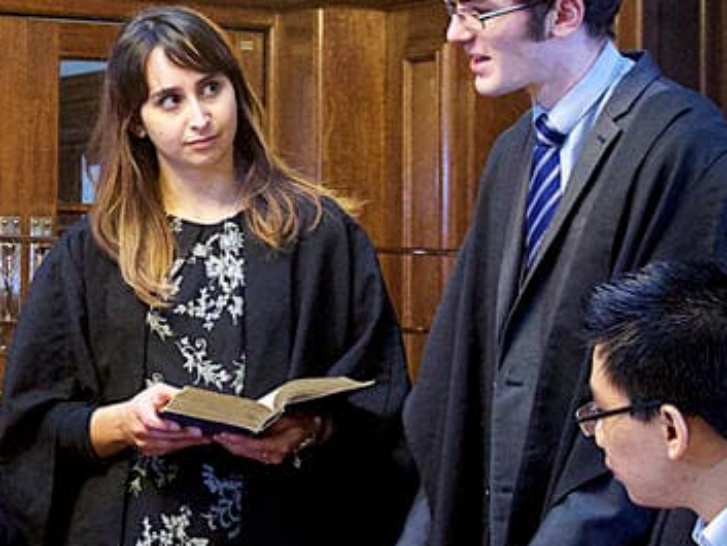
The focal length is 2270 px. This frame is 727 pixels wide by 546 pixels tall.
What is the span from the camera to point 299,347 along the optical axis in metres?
2.83

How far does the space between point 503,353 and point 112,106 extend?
2.57 feet

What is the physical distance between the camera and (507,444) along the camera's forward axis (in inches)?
91.9

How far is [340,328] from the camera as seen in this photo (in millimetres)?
2876

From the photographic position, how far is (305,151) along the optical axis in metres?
7.16

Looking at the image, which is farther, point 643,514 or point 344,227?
point 344,227

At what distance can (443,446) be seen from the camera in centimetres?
247

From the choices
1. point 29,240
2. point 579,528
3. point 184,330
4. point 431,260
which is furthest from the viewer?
point 431,260

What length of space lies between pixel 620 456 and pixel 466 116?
16.1 feet

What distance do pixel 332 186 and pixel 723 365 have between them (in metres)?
5.24

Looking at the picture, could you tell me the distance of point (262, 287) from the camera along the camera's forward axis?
2.85m

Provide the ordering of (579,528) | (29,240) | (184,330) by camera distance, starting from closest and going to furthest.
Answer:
1. (579,528)
2. (184,330)
3. (29,240)

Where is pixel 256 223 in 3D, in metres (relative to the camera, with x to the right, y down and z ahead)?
(-0.13, -0.06, 2.87)

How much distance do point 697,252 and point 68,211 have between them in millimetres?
4823

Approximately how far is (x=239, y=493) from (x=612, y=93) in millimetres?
719

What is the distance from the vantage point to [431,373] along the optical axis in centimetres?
257

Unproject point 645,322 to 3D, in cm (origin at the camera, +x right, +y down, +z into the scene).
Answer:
(23, 4, 193)

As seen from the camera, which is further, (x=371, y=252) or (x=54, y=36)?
(x=54, y=36)

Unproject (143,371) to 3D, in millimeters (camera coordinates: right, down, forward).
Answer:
(-277, 125, 2859)

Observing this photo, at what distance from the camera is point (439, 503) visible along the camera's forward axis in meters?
2.44

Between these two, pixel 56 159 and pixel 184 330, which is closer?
pixel 184 330

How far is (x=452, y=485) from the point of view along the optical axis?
8.00 feet

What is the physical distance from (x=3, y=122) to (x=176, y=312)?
162 inches
